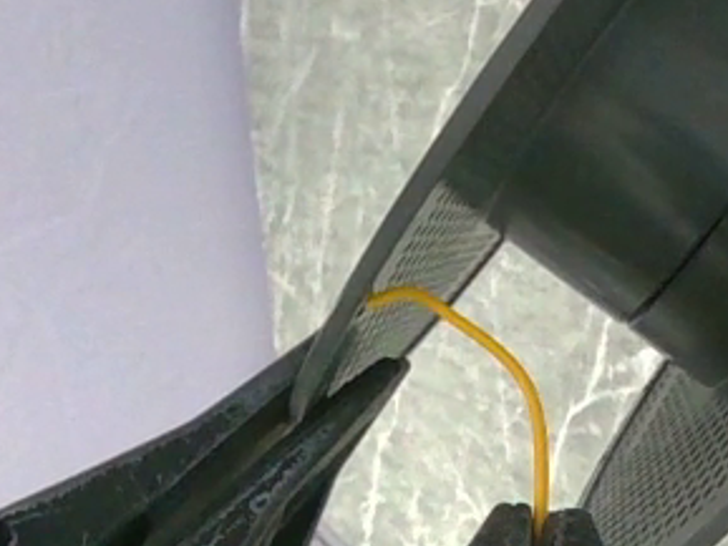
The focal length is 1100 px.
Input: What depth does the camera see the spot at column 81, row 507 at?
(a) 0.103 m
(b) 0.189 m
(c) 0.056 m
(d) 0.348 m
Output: b
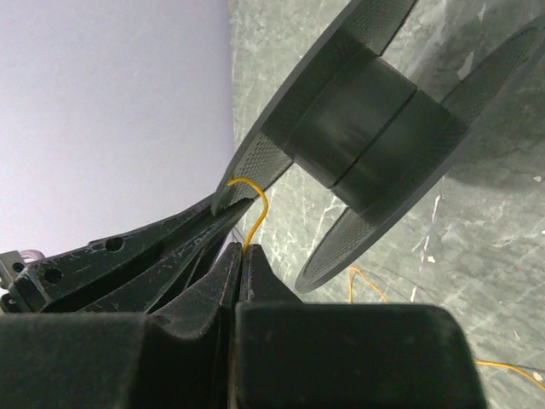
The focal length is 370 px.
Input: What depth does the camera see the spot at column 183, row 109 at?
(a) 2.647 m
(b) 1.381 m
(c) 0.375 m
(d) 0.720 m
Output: d
